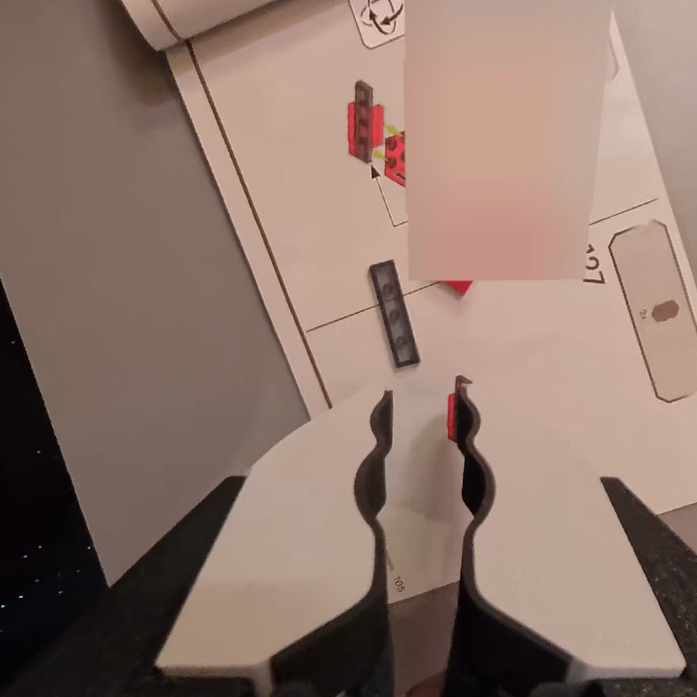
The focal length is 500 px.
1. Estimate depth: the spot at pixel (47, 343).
The distance from the camera to the spot at pixel (47, 343) is 18.4 centimetres.
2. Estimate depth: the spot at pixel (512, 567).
The distance from the camera to the spot at pixel (512, 567) is 6.9 centimetres.
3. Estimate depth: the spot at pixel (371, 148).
The distance from the camera to the spot at pixel (371, 148) is 16.4 centimetres.
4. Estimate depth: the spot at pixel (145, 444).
The distance from the camera to the spot at pixel (145, 444) is 17.6 centimetres.
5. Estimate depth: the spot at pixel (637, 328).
The distance from the camera to the spot at pixel (637, 328) is 14.5 centimetres.
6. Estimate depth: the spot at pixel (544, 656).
The distance from the camera to the spot at pixel (544, 656) is 5.7 centimetres.
